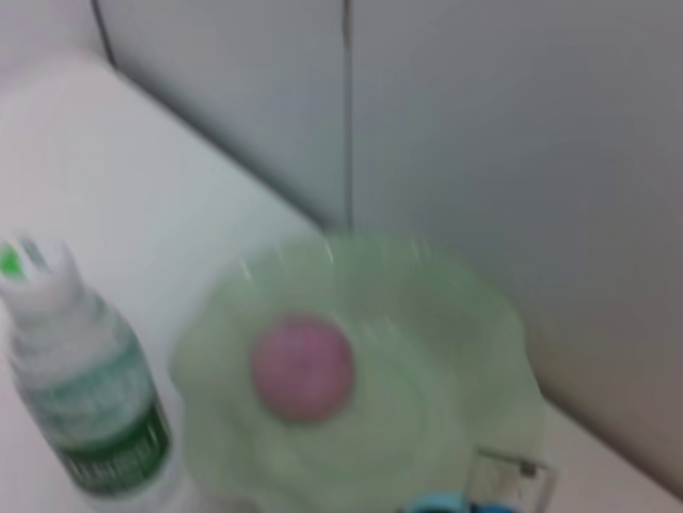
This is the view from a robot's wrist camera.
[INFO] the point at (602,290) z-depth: 14 in.
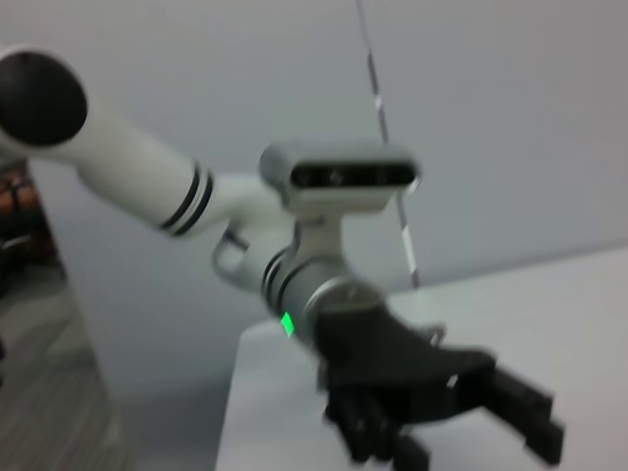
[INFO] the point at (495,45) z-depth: 31 in.
